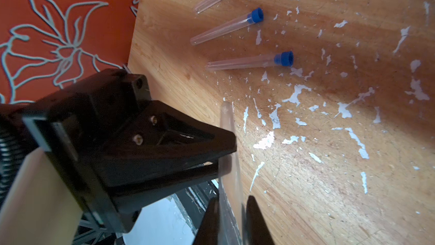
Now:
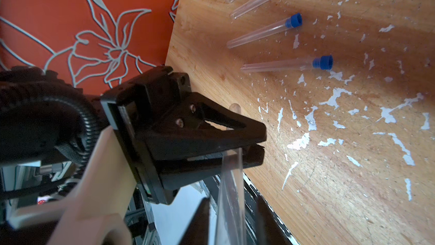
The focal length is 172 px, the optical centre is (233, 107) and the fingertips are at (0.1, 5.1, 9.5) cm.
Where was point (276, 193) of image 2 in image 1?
[245, 195]
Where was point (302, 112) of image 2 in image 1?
[266, 110]
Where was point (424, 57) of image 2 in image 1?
[374, 52]
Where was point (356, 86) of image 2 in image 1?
[315, 82]
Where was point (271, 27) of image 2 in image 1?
[234, 22]
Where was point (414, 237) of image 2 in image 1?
[371, 229]
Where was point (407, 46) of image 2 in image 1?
[359, 41]
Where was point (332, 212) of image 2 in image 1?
[297, 210]
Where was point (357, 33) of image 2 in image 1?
[314, 29]
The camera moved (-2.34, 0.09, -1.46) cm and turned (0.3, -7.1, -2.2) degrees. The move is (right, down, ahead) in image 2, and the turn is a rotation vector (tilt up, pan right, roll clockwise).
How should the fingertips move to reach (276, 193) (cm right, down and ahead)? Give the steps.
Same point in image 1: (245, 195)
Lens distortion: small
Corrected for the turn = (245, 195) rotated by (-0.3, 7.1, 2.2) degrees = (263, 198)
Parallax in x = 263 - 276 = -13 px
Pixels from centre = 263 - 233 = 30 px
Depth = (focal length * move right - pixels from centre * move ahead) / parallax = (172 * (-2.34) - 30 * (-1.46)) / (-13) = (-402.48 - (-43.8)) / (-13) = -358.68 / (-13) = 27.6 cm
Right of the camera ≈ 6.9 cm
Down from the camera ≈ 12.7 cm
From the fingertips = (right, down, depth) - fingertips = (6.9, 12.7, 27.6) - (0.1, 5.1, 9.5) = (6.8, 7.6, 18.1) cm
Would the fingertips close on that exact spot? no
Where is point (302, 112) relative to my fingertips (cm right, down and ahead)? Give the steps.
Same point in image 1: (266, 110)
Lens distortion: small
Corrected for the turn = (266, 110) rotated by (-0.3, 7.1, 2.2) degrees = (289, 113)
Parallax in x = 289 - 302 = -13 px
Pixels from centre = 289 - 233 = 56 px
Depth = (focal length * move right - pixels from centre * move ahead) / parallax = (172 * (-2.34) - 56 * (-1.46)) / (-13) = (-402.48 - (-81.76)) / (-13) = -320.72 / (-13) = 24.7 cm
Right of the camera = (x - centre x) * depth / focal length = (302 - 233) * 24.7 / 172 = 9.9 cm
Down from the camera = (y - centre y) * depth / focal length = (112 - 107) * 24.7 / 172 = 0.7 cm
From the fingertips = (right, down, depth) - fingertips = (9.9, 0.7, 24.7) - (0.1, 5.1, 9.5) = (9.8, -4.4, 15.2) cm
Would the fingertips close on that exact spot? no
